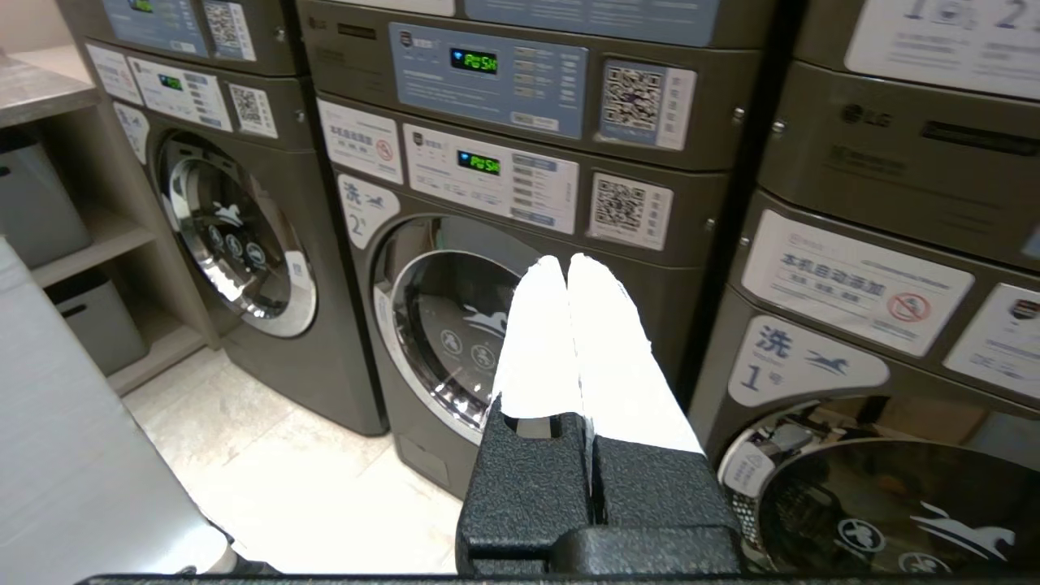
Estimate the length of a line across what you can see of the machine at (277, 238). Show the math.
Actual span: about 98.6 cm
Edge pixels: (195, 66), (370, 433)
Apparent span = sqrt((370 - 195)^2 + (433 - 66)^2) = 407 px
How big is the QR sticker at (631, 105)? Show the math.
Actual span: about 6.1 cm
Edge pixels: (629, 126), (636, 69)
Apparent span = sqrt((636 - 629)^2 + (126 - 69)^2) = 57 px
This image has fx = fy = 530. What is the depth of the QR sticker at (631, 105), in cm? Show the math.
Depth = focal length * actual span / apparent span = 530 * 6.1 / 57 = 56.7 cm
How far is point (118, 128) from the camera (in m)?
1.283
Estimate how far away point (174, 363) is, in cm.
174.4
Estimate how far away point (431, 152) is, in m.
0.770
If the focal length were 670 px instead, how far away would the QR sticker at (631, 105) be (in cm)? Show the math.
Depth = focal length * actual span / apparent span = 670 * 6.1 / 57 = 71.7 cm
